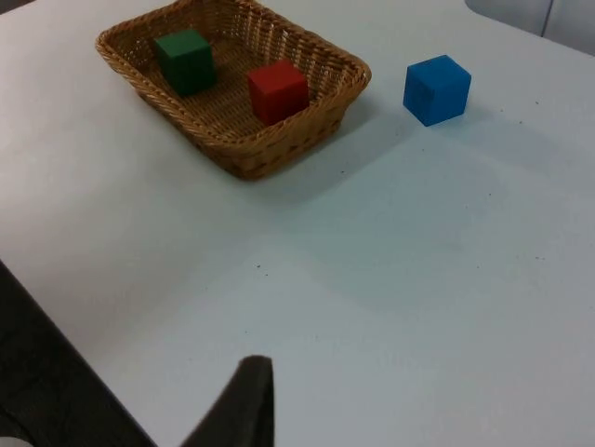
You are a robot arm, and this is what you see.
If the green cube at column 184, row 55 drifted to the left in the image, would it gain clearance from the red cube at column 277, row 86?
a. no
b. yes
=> b
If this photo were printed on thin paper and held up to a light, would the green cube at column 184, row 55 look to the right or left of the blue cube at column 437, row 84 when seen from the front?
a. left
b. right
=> a
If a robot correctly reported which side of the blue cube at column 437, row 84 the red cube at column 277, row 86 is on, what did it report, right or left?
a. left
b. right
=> a
